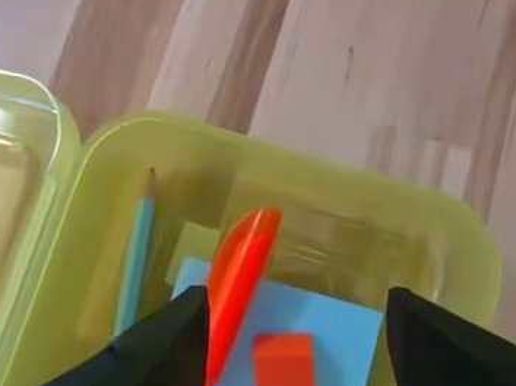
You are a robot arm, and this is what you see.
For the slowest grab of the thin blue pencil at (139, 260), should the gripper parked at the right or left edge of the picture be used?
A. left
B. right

B.

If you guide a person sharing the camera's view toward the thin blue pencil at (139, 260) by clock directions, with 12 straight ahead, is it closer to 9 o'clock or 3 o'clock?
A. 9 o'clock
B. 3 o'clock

A.

